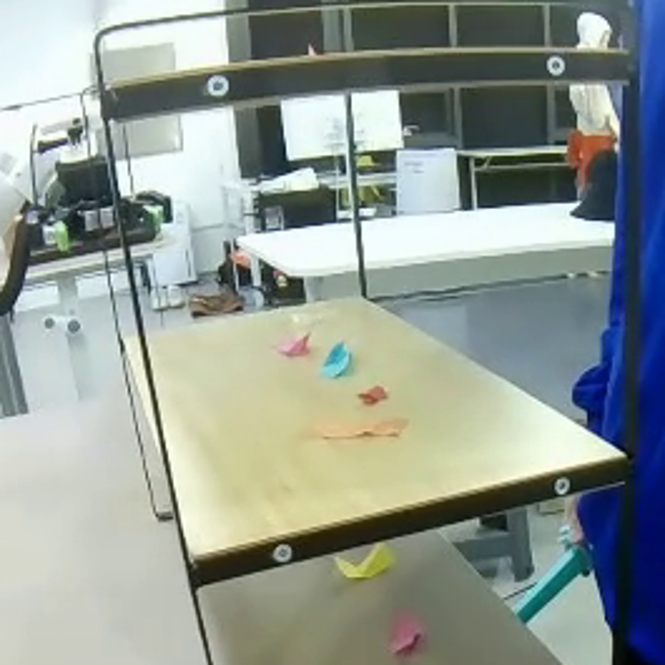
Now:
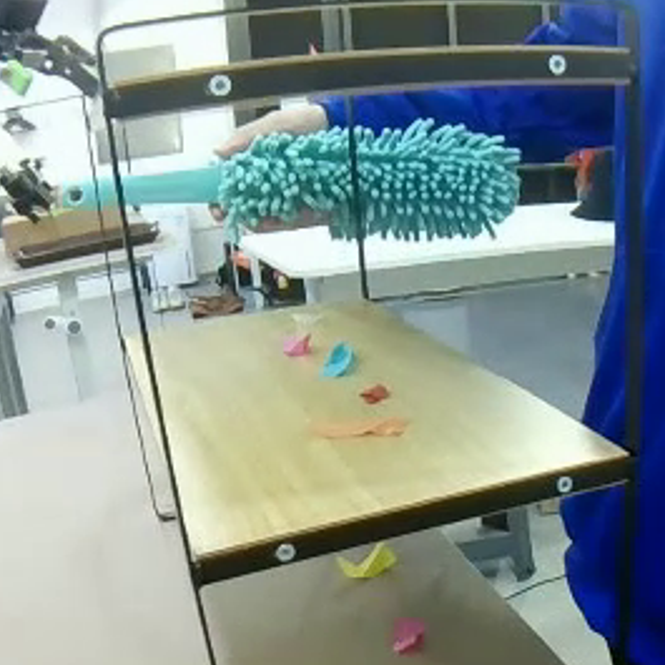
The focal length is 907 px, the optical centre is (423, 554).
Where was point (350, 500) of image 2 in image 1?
[348, 501]
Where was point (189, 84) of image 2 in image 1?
[188, 84]
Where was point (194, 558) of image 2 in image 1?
[192, 559]
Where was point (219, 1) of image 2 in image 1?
[220, 0]
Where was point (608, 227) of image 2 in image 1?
[608, 227]
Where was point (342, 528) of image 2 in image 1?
[341, 528]
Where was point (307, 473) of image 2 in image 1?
[306, 473]
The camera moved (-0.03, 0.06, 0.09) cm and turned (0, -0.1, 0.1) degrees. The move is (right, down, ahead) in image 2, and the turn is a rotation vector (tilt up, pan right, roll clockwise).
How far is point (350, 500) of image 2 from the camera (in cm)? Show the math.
Same point in image 1: (348, 501)
Lens distortion: small
Corrected for the turn = (348, 501) rotated by (0, 0.1, -0.1) degrees = (350, 501)
Parallax in y = 501 − 500 = 1 px, too small to triangulate
Depth ≈ 38.5 cm
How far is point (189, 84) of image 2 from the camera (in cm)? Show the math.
Same point in image 1: (188, 84)
Lens distortion: too large to triangulate
Depth ≈ 26.9 cm
